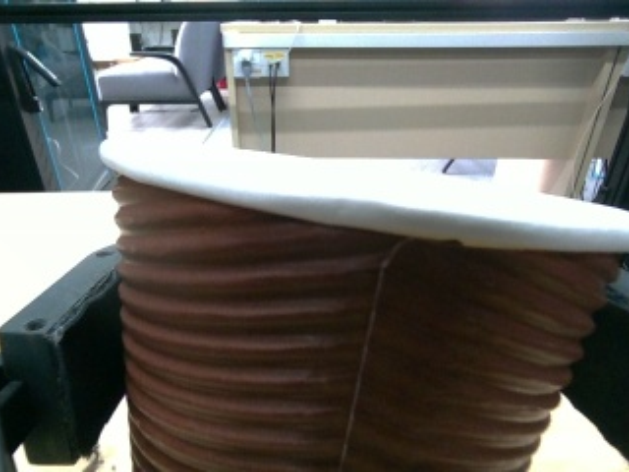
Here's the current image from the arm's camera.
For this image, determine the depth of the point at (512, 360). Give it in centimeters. roughly 6.3 centimeters
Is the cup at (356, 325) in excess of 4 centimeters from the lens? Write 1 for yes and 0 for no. 1
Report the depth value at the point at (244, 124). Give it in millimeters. roughly 1383 millimeters
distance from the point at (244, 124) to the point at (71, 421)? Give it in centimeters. roughly 138.8 centimeters
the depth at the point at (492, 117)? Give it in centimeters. roughly 139.7 centimeters
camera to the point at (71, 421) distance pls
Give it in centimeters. roughly 6.5 centimeters
